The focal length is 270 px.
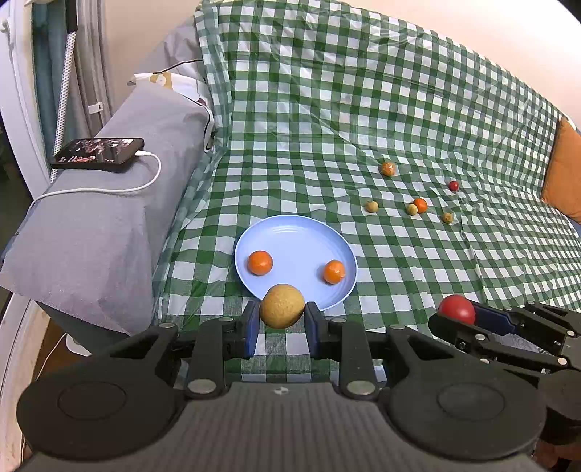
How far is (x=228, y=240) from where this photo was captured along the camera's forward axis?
45.1 cm

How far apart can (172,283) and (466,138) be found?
952 millimetres

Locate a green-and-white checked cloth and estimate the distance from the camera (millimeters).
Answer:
(363, 120), 706 millimeters

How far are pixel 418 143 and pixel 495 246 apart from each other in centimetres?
39.7

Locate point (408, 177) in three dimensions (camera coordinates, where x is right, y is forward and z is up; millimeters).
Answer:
(344, 679, 180)

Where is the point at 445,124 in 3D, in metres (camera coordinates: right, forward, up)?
(0.519, 0.700, 0.381)

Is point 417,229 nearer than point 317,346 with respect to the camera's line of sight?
No

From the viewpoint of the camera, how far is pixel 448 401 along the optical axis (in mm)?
47

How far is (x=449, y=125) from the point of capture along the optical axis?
70.0 cm

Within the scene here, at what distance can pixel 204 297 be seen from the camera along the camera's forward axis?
381 millimetres

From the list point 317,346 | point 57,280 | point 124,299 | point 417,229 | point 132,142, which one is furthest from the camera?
point 417,229

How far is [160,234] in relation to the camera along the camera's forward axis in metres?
0.385

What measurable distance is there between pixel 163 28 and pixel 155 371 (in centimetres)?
105.7

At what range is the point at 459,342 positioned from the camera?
14.2 centimetres

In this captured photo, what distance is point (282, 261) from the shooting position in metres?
0.443

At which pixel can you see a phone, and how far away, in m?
[98,154], 0.313 m

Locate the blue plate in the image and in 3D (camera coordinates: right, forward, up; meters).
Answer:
(291, 232), at (0.012, 0.486, 0.018)

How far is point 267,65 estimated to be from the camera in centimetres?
60.6

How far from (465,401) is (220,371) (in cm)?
6.5

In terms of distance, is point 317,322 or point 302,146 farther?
point 302,146

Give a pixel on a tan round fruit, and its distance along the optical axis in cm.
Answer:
[282, 306], 13.5 cm
